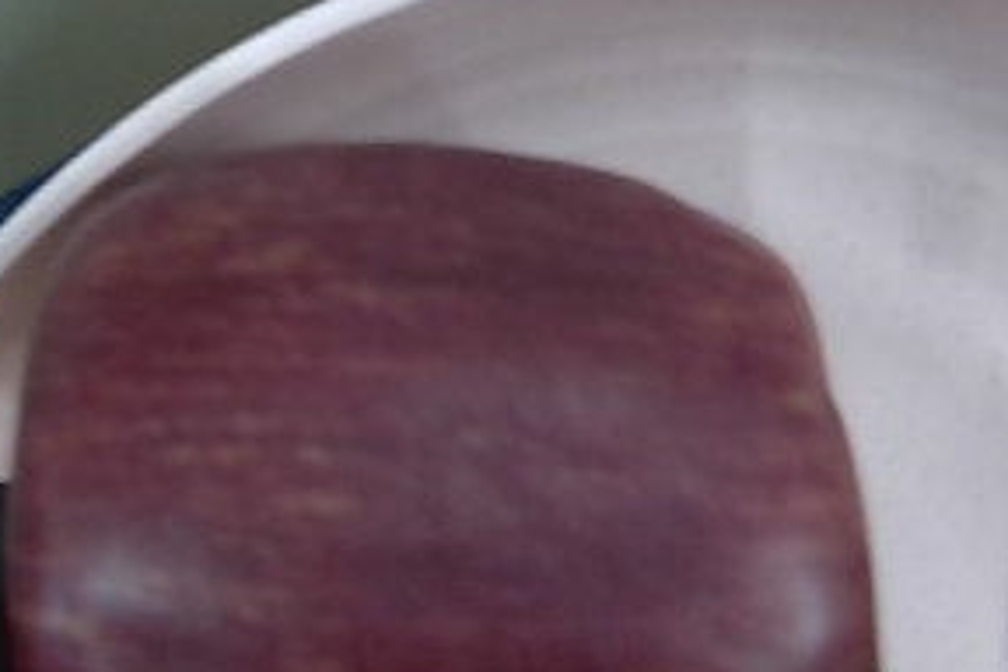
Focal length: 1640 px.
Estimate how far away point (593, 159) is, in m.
0.17
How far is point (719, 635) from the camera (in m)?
0.11
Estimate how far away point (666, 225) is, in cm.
13.6
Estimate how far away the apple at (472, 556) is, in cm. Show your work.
Actual span ≈ 6.0 cm
Edge pixels: (8, 556), (866, 556)
Apparent span = 866 - 8 = 858 px
Distance from the camera = focal length * actual span / apparent span = 1640 * 6.0 / 858 = 11.5 cm
